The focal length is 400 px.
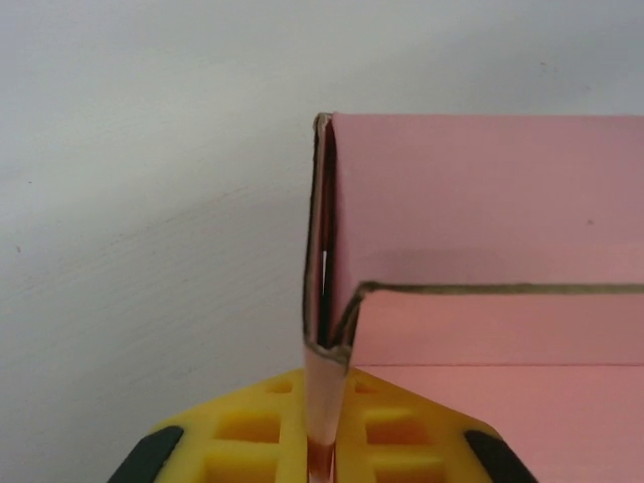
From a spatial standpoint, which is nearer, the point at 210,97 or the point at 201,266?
the point at 201,266

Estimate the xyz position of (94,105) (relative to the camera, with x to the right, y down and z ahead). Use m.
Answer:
(-0.121, -0.073, 0.211)

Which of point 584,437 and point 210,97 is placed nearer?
point 584,437

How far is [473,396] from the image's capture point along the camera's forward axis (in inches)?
5.26

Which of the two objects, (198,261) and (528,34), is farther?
(528,34)

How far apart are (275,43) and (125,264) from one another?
0.563ft

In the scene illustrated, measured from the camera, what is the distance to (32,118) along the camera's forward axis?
0.203 m

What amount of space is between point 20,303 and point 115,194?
58 mm

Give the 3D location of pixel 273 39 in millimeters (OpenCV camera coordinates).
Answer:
(-29, -130, 253)

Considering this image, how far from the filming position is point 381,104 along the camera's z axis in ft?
0.728

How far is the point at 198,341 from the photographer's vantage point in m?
0.142

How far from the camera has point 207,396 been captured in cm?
13.1

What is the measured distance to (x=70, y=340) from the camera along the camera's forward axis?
0.458 ft

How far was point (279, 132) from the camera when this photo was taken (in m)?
0.205

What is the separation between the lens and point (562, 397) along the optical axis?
0.444ft

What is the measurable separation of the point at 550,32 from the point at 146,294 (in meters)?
0.308

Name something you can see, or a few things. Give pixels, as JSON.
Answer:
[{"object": "box", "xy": [483, 201]}]

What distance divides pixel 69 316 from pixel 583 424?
18.4 centimetres
